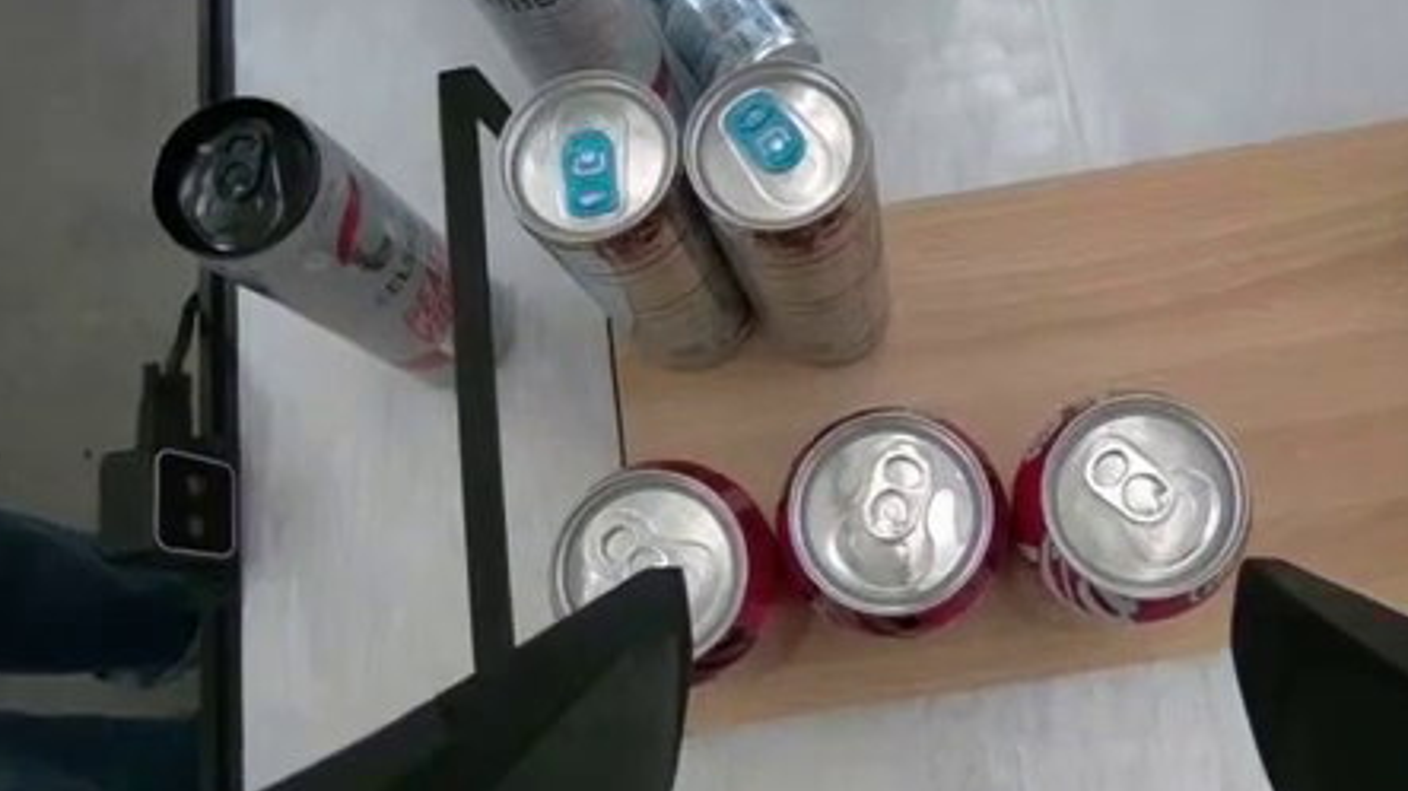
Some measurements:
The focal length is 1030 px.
width (one of the red cans) ... 0.06 meters
camera range to the red cans ... 0.27 meters
